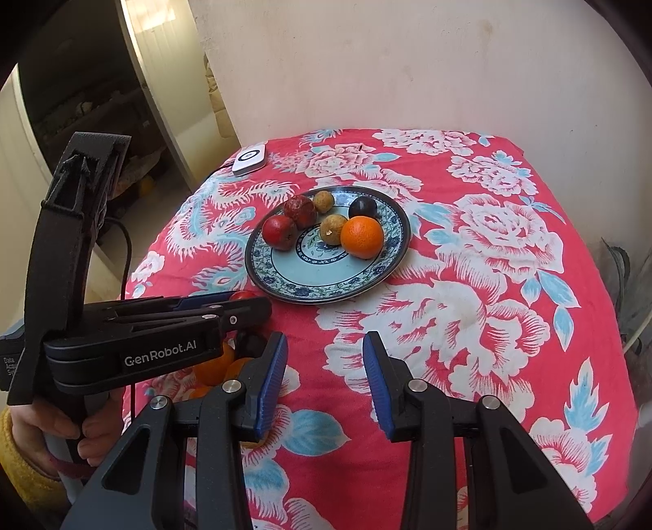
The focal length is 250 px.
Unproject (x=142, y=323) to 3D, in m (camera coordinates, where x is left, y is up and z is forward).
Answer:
(0.080, -0.021, 0.086)

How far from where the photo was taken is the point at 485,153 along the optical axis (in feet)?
0.994

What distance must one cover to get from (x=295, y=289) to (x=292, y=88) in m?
0.397

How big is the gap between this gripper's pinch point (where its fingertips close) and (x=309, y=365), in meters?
0.040

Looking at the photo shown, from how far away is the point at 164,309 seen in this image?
152mm

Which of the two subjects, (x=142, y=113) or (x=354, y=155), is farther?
(x=142, y=113)

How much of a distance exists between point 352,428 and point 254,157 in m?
0.412

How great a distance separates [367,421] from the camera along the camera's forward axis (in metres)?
0.127

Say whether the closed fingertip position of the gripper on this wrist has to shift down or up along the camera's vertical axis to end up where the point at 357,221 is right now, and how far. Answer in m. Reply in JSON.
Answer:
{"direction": "up", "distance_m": 0.076}

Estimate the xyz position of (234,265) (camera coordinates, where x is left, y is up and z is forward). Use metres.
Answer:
(0.092, 0.009, 0.240)

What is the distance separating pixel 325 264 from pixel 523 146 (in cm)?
46.1

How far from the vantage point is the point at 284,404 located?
0.143m

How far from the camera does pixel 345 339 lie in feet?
0.547

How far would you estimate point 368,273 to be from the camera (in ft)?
0.627

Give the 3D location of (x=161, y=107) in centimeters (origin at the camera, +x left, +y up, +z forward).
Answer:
(93.9, 95.4, 95.4)

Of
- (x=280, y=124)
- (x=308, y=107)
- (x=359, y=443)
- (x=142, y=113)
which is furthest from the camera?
(x=142, y=113)

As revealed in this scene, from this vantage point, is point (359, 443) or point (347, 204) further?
point (347, 204)

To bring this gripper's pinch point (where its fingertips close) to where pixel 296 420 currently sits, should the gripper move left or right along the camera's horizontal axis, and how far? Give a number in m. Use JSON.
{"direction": "left", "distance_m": 0.020}

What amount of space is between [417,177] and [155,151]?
3.196m

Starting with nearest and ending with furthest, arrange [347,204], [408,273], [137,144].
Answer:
[408,273]
[347,204]
[137,144]

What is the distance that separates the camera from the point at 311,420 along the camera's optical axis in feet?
0.437

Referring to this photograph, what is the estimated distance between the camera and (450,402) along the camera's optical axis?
0.235 ft

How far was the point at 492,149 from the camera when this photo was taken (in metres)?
0.310

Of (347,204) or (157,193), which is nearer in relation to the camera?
(347,204)

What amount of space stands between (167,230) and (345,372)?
0.336 meters

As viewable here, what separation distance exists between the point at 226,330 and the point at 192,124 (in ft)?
5.423

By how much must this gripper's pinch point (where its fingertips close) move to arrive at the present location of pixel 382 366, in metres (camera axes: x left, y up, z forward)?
(-0.020, 0.001, -0.039)
